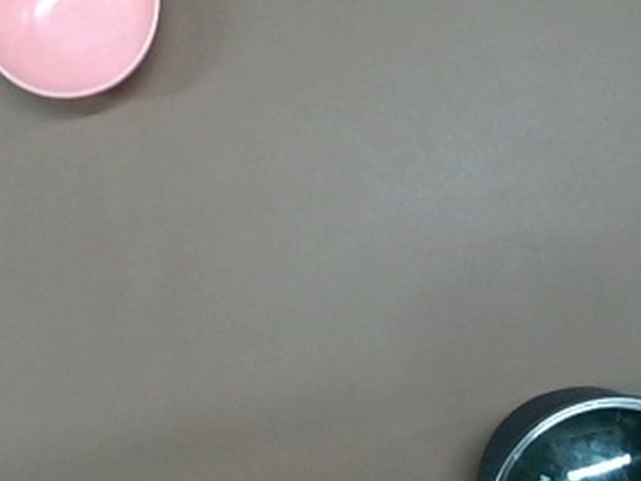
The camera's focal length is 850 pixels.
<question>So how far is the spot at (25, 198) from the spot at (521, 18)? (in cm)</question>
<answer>40.4 cm</answer>
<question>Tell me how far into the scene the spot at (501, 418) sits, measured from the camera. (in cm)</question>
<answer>64.7 cm</answer>
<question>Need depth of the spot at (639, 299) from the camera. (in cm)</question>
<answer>64.5 cm</answer>
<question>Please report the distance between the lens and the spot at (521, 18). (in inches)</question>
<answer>25.9 in</answer>
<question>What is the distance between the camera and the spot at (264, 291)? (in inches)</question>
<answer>25.9 in</answer>
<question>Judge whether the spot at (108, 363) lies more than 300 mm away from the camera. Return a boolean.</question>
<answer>true</answer>
